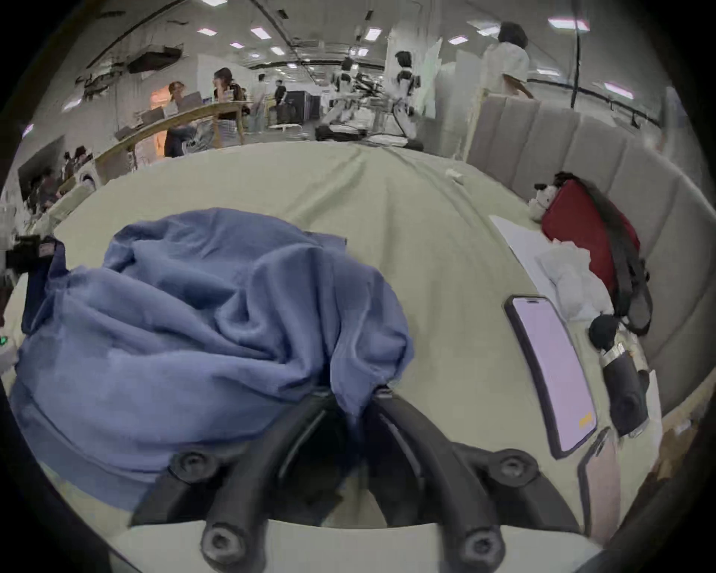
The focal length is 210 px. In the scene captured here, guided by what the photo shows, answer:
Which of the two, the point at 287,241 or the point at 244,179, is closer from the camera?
the point at 287,241

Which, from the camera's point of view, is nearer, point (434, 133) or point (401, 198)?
point (401, 198)

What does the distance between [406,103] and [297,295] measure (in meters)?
2.891

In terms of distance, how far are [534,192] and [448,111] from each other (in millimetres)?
2471

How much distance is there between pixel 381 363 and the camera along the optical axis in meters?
0.104

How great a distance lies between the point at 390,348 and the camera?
106 millimetres

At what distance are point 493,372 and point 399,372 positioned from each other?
2.97 inches

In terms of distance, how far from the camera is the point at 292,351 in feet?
0.333

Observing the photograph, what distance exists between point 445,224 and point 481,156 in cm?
68.0

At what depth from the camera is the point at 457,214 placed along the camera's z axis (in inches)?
11.57

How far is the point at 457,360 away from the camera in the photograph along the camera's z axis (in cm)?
12.9

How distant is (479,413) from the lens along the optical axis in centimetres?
10.3

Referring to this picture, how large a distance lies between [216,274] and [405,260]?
161 mm

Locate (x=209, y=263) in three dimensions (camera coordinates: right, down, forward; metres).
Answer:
(-0.116, -0.018, 0.138)

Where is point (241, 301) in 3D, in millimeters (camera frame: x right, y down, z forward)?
(-72, 9, 118)

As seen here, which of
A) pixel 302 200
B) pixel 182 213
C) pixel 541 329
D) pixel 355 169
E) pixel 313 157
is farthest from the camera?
pixel 313 157

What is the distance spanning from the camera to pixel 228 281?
12.6cm

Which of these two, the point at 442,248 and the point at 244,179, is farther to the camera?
the point at 244,179

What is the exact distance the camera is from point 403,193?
1.065ft

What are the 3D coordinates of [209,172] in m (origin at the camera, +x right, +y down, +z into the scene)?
(-0.350, -0.268, 0.372)

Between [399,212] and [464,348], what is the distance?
0.639 feet

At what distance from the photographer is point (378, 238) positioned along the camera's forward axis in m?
0.216

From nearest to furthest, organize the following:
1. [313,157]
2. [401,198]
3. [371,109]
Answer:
[401,198]
[313,157]
[371,109]
